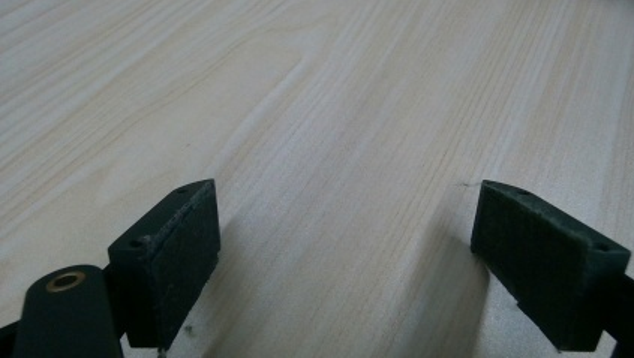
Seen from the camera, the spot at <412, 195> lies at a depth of 4.4 inches.
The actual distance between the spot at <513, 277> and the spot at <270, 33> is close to 5.3 inches.
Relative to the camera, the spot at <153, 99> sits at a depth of 5.2 inches.
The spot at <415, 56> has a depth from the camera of 5.6 inches.
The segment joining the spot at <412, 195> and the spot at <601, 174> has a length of 2.7 inches.
